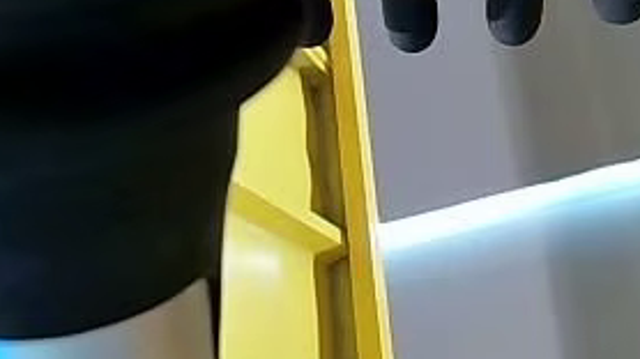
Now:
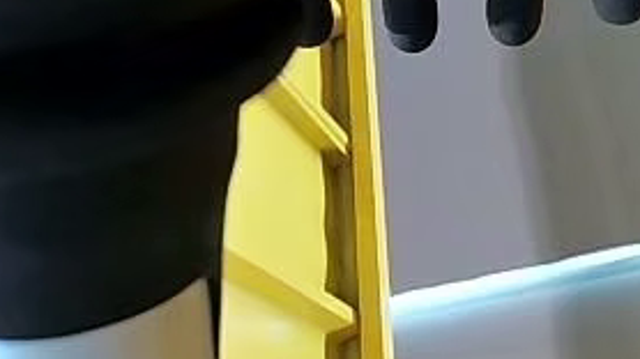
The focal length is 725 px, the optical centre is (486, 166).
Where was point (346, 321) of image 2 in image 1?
[334, 241]
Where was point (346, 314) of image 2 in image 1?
[333, 234]
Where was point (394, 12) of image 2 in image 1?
on the gripper
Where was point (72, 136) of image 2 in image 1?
on the gripper
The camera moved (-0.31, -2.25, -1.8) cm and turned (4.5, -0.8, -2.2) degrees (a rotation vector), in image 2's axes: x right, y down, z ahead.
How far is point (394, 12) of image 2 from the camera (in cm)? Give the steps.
Same point in image 1: it moves with the camera, so can't triangulate
Depth: about 19.0 cm
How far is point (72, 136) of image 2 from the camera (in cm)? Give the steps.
Same point in image 1: it moves with the camera, so can't triangulate
Depth: about 5.2 cm
